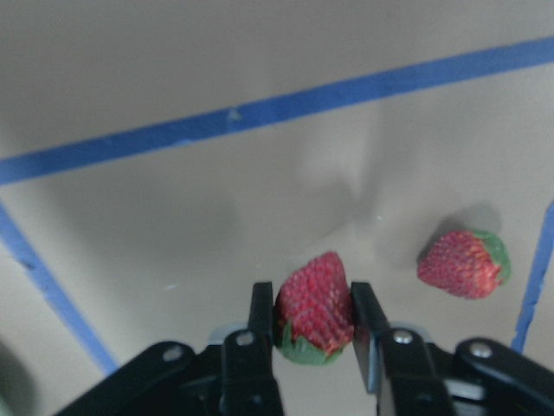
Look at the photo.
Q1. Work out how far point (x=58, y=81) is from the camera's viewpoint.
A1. about 13.1 centimeters

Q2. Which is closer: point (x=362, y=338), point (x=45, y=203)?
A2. point (x=362, y=338)

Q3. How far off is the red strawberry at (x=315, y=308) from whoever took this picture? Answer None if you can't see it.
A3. about 13.8 centimeters

